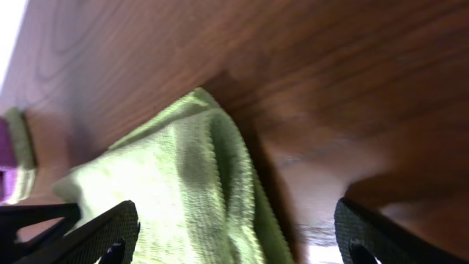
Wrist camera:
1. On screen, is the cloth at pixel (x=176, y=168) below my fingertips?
no
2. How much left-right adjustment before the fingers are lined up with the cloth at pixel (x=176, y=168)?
left 1.1 in
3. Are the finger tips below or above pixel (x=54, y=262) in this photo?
above
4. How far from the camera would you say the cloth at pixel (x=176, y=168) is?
4.5 in
